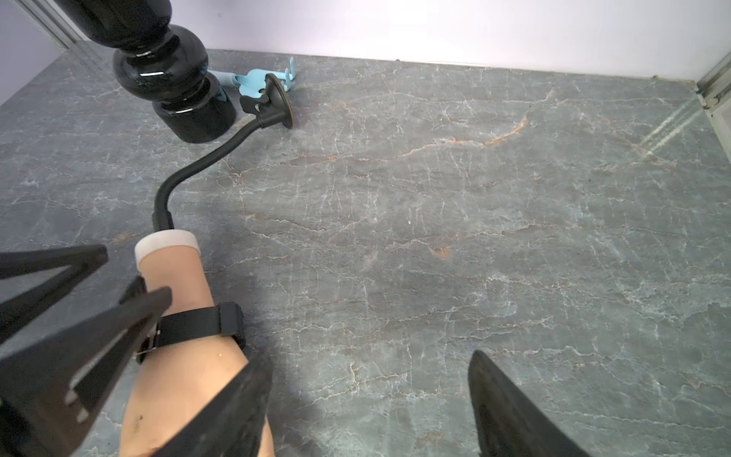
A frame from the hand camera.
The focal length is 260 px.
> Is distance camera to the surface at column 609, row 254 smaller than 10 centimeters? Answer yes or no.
no
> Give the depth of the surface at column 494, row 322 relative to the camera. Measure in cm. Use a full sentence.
In camera coordinates, the surface at column 494, row 322 has a depth of 23.6 centimeters.
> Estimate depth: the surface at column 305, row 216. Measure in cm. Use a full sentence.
From the lens, the surface at column 305, row 216 is about 30.1 centimeters away.
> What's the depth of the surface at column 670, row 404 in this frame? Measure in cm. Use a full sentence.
The camera sees the surface at column 670, row 404 at a depth of 20.1 centimeters.
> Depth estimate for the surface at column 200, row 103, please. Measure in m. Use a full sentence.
From where the picture was taken, the surface at column 200, row 103 is about 0.335 meters away.
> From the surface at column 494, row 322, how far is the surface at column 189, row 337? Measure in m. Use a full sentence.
distance from the surface at column 494, row 322 to the surface at column 189, row 337 is roughly 0.255 meters
